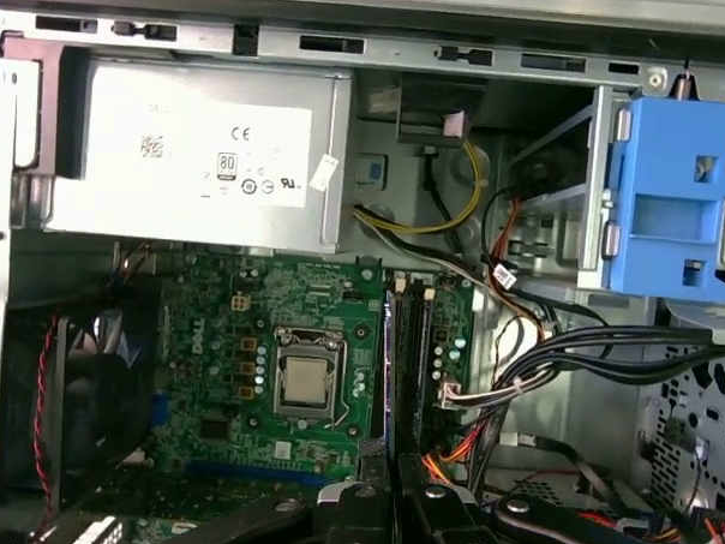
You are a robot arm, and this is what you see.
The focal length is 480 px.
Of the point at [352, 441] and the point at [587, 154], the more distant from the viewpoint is the point at [352, 441].
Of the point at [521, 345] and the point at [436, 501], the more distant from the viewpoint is the point at [521, 345].
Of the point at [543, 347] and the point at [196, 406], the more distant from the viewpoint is the point at [196, 406].
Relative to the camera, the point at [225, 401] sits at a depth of 35.6 cm.
